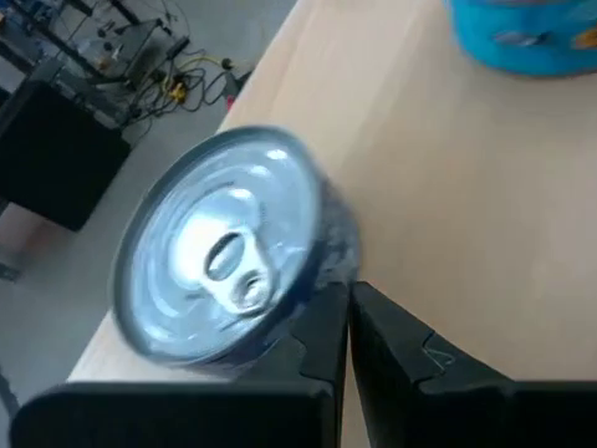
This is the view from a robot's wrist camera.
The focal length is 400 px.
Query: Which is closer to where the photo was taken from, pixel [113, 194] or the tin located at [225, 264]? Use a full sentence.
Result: When pixel [113, 194] and the tin located at [225, 264] are compared by distance to the camera, the closer is the tin located at [225, 264].
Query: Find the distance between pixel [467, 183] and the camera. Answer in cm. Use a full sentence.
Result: Seen from the camera, pixel [467, 183] lies at a depth of 12.7cm.
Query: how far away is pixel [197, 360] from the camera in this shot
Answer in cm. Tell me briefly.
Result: In this image, the depth of pixel [197, 360] is roughly 11.1cm.
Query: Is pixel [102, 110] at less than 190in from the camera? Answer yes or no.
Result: Yes.
